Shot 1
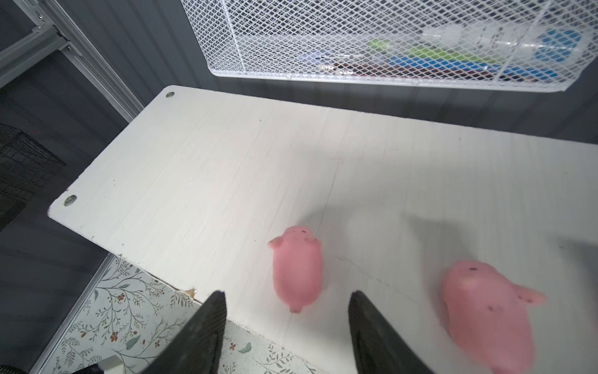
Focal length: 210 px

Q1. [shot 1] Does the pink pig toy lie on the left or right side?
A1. right

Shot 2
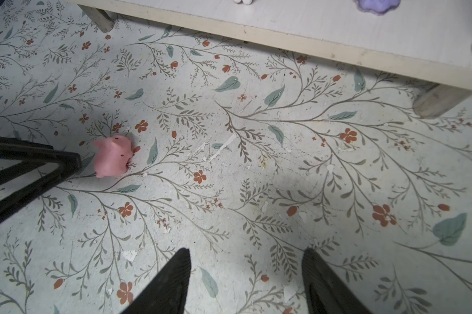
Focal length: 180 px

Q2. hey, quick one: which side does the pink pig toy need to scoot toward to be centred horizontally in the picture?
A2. right

